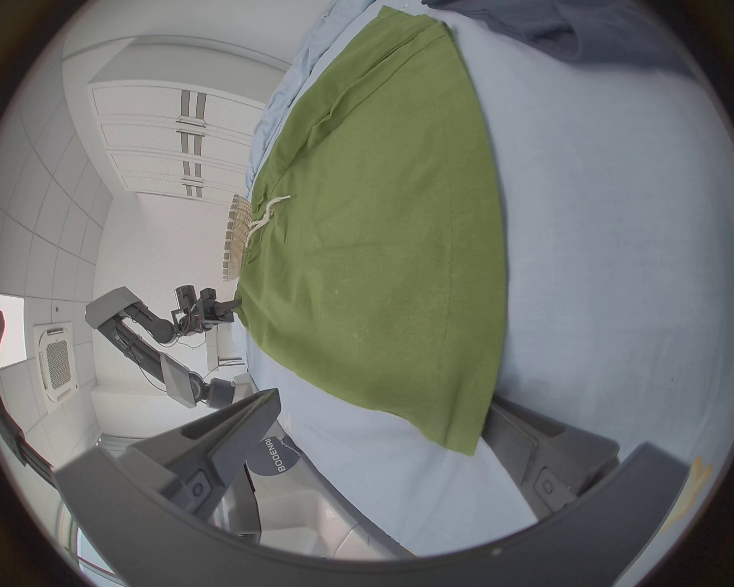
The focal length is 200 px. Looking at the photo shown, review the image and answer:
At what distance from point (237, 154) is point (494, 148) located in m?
2.02

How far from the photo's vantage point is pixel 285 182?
252mm

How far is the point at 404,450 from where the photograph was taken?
0.09 meters

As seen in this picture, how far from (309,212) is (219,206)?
2763mm

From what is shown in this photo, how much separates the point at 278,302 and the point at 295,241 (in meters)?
0.07

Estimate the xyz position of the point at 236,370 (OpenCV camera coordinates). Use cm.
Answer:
(-224.8, 131.1, 292.6)

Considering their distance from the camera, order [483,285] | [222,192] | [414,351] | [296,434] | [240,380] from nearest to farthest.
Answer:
[483,285]
[414,351]
[296,434]
[240,380]
[222,192]

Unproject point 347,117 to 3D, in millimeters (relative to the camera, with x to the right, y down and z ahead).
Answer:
(-18, -178, 158)

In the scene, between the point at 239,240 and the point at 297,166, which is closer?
the point at 297,166

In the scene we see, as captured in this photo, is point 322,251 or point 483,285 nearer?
point 483,285

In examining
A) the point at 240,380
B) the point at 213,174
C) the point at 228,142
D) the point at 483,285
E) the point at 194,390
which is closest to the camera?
the point at 483,285

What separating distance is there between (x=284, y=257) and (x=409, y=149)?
0.604 feet

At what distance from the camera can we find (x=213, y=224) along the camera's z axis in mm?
2124

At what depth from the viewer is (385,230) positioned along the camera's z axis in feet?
0.37

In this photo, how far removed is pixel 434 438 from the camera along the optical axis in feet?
0.25

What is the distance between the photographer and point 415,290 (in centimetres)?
9.3

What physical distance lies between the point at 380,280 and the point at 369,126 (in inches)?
5.06

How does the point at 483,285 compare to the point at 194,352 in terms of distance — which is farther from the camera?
the point at 194,352

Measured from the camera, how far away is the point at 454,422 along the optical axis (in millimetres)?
72

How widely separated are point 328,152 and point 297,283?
0.463 ft

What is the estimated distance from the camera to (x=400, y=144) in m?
0.10

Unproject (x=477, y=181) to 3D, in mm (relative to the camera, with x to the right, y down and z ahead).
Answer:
(45, -46, 68)

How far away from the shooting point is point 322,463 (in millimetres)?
156
